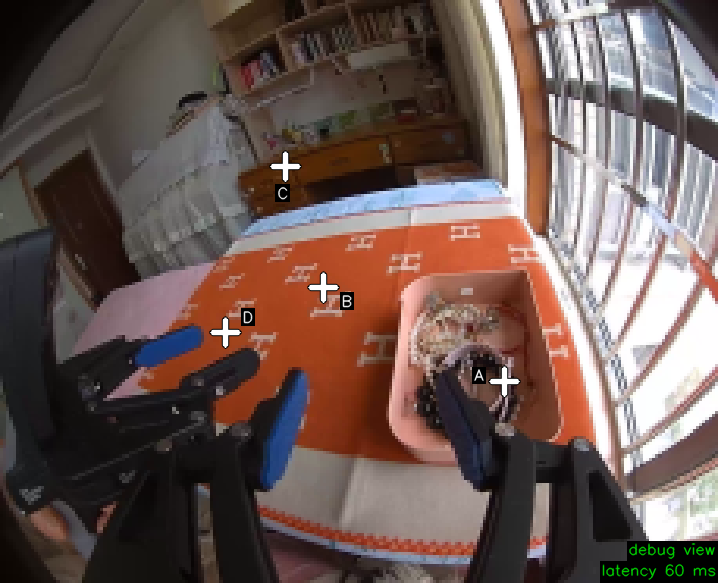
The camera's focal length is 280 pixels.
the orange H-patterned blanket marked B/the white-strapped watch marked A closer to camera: white-strapped watch
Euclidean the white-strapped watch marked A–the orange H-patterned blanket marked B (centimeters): 28
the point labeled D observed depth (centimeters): 39
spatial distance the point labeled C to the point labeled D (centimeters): 112
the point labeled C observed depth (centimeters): 120
